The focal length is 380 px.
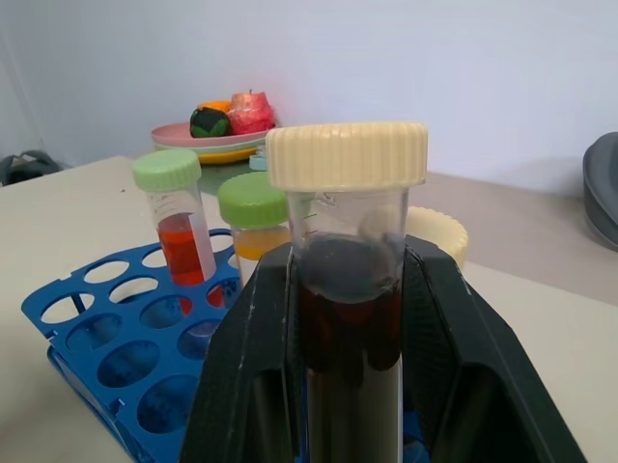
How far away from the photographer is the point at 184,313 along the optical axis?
0.644 ft

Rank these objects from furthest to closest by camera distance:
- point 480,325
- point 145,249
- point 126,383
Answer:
point 145,249 > point 126,383 > point 480,325

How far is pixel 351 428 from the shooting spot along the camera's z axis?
0.275 ft

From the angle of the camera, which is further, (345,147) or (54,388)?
(54,388)

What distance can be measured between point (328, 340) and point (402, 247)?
0.079 feet

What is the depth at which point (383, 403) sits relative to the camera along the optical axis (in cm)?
8.3

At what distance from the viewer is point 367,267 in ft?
0.240

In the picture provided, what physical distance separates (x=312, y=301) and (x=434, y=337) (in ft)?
0.080

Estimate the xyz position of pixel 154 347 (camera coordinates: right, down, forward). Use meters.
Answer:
(-0.064, 0.050, 0.163)

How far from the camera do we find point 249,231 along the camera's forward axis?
0.156 metres

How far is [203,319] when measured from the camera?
176 mm

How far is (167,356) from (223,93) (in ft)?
2.131

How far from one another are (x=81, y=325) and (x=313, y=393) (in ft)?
0.503

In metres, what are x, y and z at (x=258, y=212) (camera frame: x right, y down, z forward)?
(-0.018, -0.007, 0.151)

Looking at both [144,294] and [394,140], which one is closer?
[394,140]

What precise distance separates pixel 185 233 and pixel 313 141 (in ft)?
0.492

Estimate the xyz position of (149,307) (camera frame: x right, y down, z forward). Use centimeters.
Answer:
(-7.7, 3.8, 19.0)

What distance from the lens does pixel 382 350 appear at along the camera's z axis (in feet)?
0.260

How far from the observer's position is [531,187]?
469 mm

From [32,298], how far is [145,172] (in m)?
0.100

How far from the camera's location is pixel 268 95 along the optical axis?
0.661 metres

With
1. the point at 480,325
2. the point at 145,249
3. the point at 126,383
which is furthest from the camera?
the point at 145,249

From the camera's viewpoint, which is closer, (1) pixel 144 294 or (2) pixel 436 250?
(2) pixel 436 250
